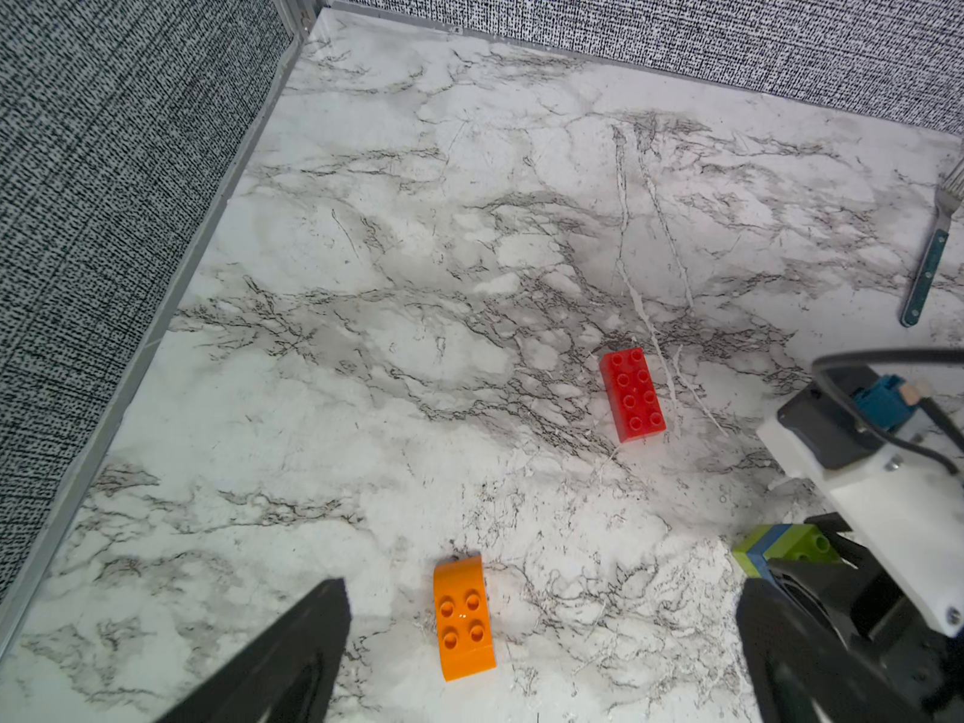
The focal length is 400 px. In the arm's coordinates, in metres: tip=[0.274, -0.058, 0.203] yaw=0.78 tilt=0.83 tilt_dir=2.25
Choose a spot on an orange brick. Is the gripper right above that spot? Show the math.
Orange brick: pixel (463, 619)
Where the gripper would land: (505, 554)
Gap right in the picture ≈ -0.025 m
Gap up in the picture ≈ -0.033 m
Picture right, in the arm's axes = (cos(yaw), sin(yaw)) = (cos(0.78), sin(0.78)) = (0.711, 0.703)
Picture up, in the arm's axes = (-sin(yaw), cos(yaw)) = (-0.703, 0.711)
Move = gap right × picture right + gap up × picture up = -0.025 × (0.711, 0.703) + (-0.033) × (-0.703, 0.711) = (0.005, -0.041) m
Goal = tip + move = (0.274, -0.058) + (0.005, -0.041) = (0.279, -0.099) m
Length of the move = √(0.005² + (-0.041)²) = 0.041 m
Lined up (within 0.02 m)? 0.041 ≥ 0.02, so no
